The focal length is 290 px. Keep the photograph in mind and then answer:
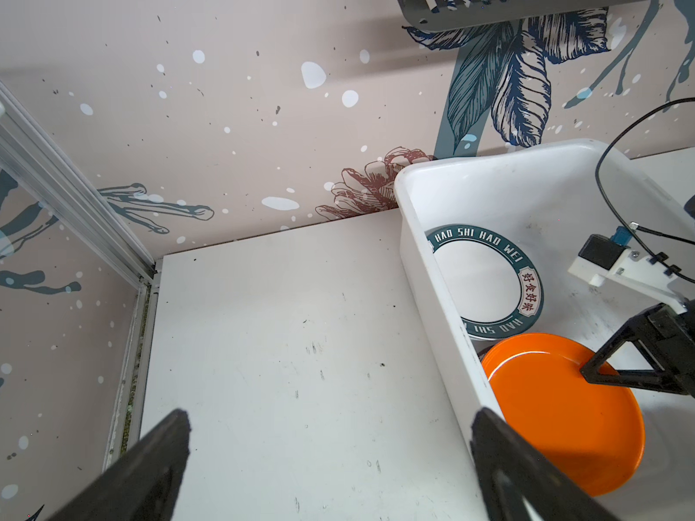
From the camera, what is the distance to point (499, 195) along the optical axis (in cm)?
47.4

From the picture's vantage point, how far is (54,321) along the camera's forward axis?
34.1 cm

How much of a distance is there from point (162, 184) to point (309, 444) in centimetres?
39.7

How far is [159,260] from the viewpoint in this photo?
1.677ft

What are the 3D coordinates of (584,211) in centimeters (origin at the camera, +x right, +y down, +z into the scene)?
(35.1, -6.9, 45.9)

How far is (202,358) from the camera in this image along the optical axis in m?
0.411

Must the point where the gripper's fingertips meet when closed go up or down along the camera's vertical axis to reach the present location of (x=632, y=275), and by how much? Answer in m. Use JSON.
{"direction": "up", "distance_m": 0.036}

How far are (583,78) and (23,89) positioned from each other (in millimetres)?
761

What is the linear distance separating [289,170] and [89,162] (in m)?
0.270

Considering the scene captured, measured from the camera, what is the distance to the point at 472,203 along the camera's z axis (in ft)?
1.561

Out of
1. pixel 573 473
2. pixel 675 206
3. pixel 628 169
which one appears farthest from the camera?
pixel 628 169

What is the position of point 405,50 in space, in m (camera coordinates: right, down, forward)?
(0.075, -0.256, 0.382)

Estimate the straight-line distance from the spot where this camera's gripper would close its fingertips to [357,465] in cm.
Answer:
30.9

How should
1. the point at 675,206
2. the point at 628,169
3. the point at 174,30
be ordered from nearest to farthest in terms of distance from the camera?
1. the point at 174,30
2. the point at 675,206
3. the point at 628,169

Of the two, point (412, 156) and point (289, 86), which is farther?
point (412, 156)

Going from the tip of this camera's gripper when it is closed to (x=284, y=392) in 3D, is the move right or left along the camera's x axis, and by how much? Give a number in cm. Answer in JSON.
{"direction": "left", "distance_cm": 7.8}

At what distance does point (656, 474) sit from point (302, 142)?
1.870 ft

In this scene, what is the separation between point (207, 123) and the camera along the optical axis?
375 millimetres

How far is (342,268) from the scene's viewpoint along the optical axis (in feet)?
1.621

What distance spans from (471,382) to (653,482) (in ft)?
0.903

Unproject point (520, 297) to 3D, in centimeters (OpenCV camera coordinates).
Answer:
(24.5, 4.8, 43.7)

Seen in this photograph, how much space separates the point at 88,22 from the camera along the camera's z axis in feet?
0.886

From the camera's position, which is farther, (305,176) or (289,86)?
(305,176)

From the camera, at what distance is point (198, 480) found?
0.337 m

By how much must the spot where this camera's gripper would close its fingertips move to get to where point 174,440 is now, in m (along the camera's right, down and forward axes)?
(-0.044, 0.001, -0.011)

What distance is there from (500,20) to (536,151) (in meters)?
0.246

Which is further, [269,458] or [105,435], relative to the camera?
[105,435]
